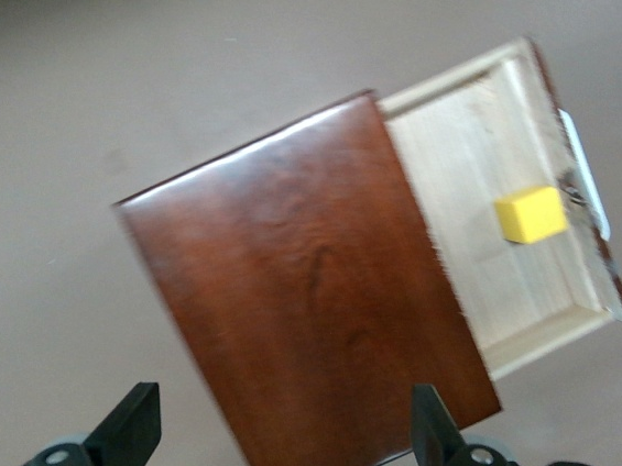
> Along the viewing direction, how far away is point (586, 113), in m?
Point (586, 113) sits about 0.598 m away.
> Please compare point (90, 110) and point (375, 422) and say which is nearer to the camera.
Point (375, 422) is closer.
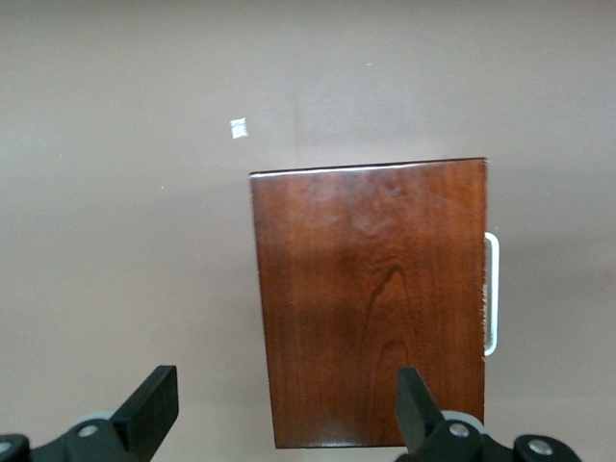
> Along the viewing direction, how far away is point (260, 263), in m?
Point (260, 263) sits about 0.427 m away.
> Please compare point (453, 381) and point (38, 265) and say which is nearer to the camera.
Point (453, 381) is closer.
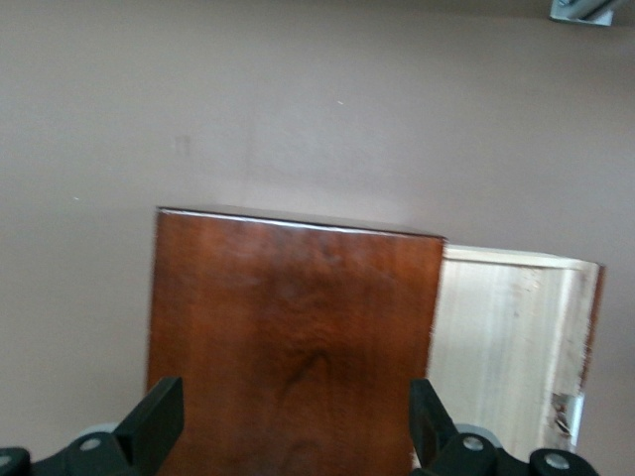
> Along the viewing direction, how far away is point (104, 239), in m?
Point (104, 239) sits about 0.545 m away.
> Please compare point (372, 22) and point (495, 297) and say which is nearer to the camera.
Point (495, 297) is closer.
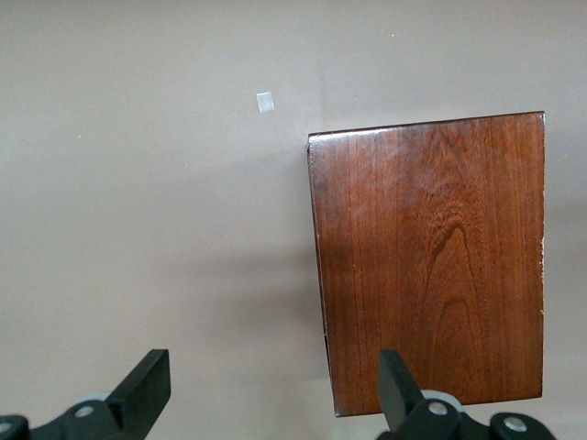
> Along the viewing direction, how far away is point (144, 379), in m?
Point (144, 379) sits about 0.128 m away.
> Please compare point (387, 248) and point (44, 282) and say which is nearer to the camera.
Point (387, 248) is closer.
